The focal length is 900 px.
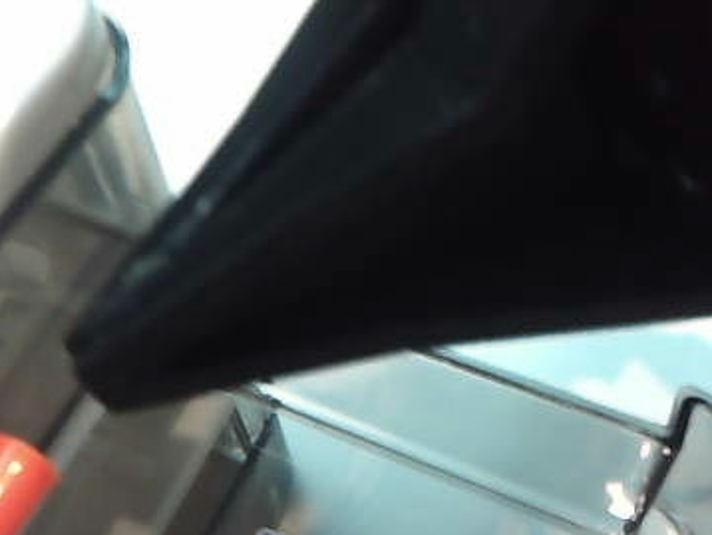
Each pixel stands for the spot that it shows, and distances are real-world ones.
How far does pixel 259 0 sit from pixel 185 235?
0.880 feet

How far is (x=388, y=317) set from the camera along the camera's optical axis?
11.2cm

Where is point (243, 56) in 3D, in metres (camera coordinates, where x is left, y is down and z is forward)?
(0.042, -0.080, 0.337)

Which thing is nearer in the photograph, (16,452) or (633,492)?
(16,452)

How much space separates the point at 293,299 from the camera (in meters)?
0.11

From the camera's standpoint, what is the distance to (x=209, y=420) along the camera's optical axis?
0.21 metres

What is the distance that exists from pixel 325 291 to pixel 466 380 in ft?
0.50

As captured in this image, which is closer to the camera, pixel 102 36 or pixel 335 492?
pixel 102 36

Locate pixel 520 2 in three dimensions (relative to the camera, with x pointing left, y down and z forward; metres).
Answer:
(-0.016, -0.026, 0.089)

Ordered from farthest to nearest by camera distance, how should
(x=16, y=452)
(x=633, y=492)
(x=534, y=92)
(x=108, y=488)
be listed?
(x=633, y=492), (x=108, y=488), (x=16, y=452), (x=534, y=92)

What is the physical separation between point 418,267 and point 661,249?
30mm

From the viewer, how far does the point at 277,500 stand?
241mm

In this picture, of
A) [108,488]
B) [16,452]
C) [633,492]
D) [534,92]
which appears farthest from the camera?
[633,492]

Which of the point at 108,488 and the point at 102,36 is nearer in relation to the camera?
the point at 102,36

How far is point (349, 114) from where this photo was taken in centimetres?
10.2

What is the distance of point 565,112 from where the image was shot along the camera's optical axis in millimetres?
103

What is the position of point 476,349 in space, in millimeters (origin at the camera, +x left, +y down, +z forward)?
(-35, 23, 262)

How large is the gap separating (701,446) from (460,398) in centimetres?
6.3

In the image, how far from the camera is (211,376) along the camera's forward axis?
0.368 feet

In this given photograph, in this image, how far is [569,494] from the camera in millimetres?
237

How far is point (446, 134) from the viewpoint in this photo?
3.70 inches

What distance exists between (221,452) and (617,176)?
0.16 metres

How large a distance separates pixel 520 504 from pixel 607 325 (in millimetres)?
134
